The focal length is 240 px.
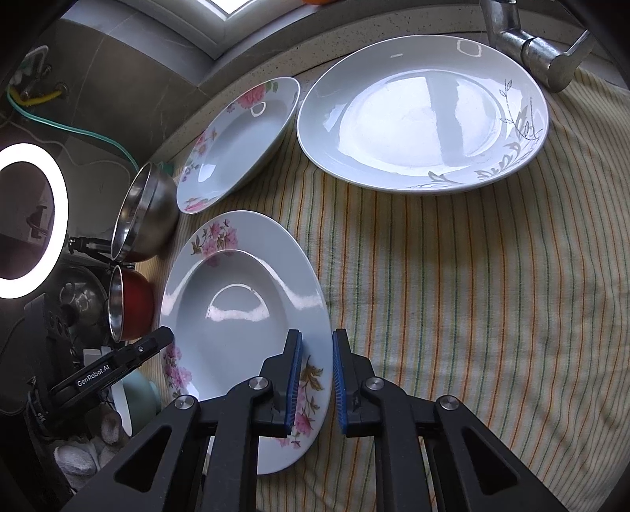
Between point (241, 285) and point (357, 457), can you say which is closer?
point (357, 457)

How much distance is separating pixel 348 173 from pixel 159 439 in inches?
5.79

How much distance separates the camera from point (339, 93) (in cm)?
16.4

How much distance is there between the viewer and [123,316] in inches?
9.12

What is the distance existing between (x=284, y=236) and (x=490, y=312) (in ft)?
0.404

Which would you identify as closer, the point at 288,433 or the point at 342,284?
the point at 288,433

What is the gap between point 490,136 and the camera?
0.108m

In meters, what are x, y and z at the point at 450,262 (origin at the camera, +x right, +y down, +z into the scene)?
(0.071, -0.006, 0.115)

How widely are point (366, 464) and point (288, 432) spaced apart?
92 millimetres

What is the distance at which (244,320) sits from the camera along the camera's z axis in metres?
0.174

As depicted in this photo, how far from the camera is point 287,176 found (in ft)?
0.613

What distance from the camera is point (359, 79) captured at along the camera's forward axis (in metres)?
0.160

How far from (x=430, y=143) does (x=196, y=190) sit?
9.22 inches

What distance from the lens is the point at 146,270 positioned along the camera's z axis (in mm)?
325

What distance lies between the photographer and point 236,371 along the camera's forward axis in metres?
0.171

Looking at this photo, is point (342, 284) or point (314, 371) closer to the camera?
point (314, 371)

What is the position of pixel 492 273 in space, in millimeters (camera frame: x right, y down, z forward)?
(91, 0, 102)

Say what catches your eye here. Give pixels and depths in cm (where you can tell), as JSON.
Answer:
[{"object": "lit ring lamp", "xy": [23, 220]}, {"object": "striped cloth", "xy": [472, 275], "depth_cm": 10.8}, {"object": "large white plate", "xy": [421, 114], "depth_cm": 13.7}, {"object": "chrome tap", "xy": [540, 59]}]
